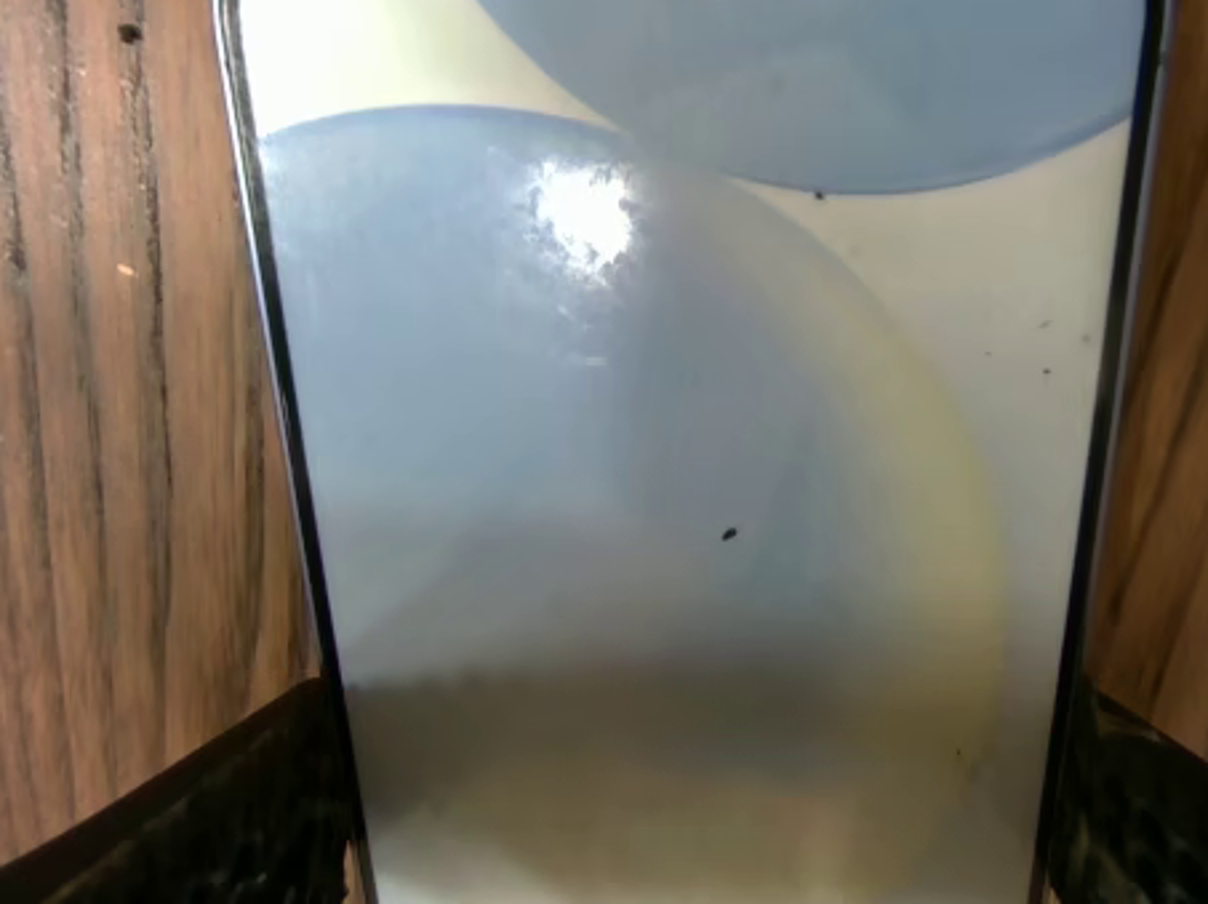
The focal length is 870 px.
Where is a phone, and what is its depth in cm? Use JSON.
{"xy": [694, 198], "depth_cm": 7.1}
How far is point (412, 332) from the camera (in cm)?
7.5
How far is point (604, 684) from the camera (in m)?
0.084
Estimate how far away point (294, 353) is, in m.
0.076
